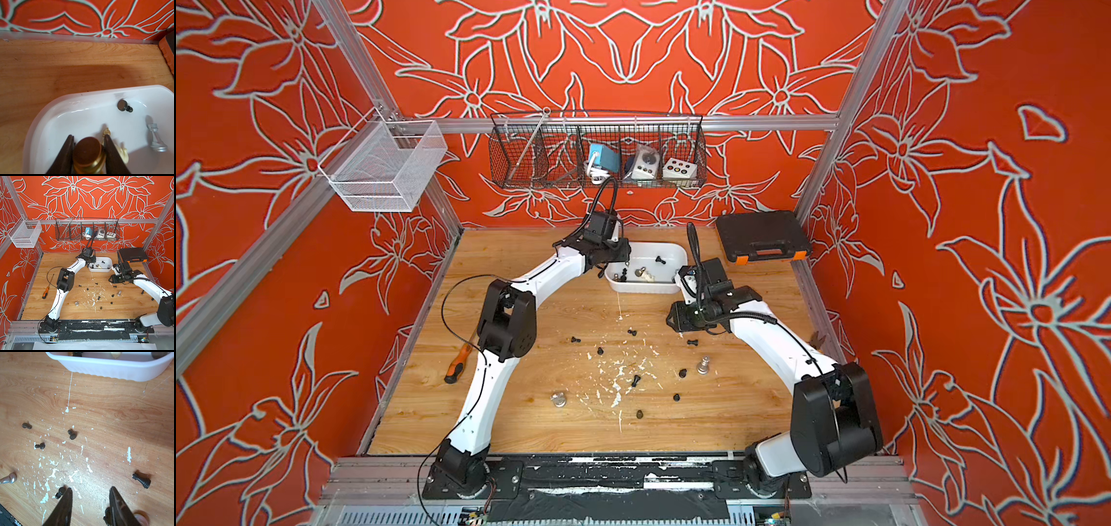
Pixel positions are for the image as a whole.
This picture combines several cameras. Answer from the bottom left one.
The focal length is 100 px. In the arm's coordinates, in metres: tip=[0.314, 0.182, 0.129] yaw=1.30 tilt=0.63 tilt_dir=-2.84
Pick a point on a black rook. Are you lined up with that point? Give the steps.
Black rook: at (142, 480)
Spot straight below the gripper: (112, 466)
Offset right in the image ≈ 0.053 m
Offset up in the image ≈ -0.016 m
Image right, in the arm's axes = (cos(yaw), sin(yaw)) = (cos(1.30), sin(1.30)) = (0.267, 0.964)
Image up, in the arm's axes = (-sin(yaw), cos(yaw)) = (-0.964, 0.267)
Move = offset right · image right + offset up · image up = 0.053 · (0.267, 0.964) + (-0.016) · (-0.964, 0.267) = (0.030, 0.047) m
Goal = tip + move = (0.314, 0.182) + (0.030, 0.047) = (0.344, 0.229) m
Length of the move = √(0.030² + 0.047²) = 0.056 m
Lined up (within 0.02 m)? 0.056 ≥ 0.02, so no
